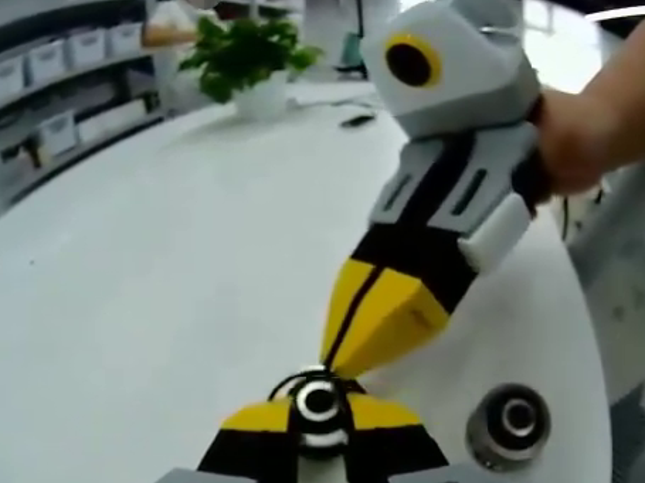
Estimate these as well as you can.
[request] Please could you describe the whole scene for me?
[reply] A gripper with yellow and black jaws reaches in from the bottom edge, with a small ring-shaped metallic part at its tips. A hand on the right holds another grey, black and yellow gripper whose tip points at that part, and a similar round metallic part stands on the white table nearby. Behind them are a leafy green plant in a white pot and shelves lined with light-coloured bins.
[request] Distance, the spot at (562, 327) to the small metal wheel @ (318, 402)? Tell me briefly.
[reply] The distance is about 17.1 cm.
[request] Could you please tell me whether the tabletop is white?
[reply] Yes, it is white.
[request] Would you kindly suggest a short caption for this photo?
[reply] Two grippers meeting over a workshop table
[request] Depth to the small metal wheel @ (318, 402), please. Tell me briefly.
[reply] Roughly 11.7 cm.
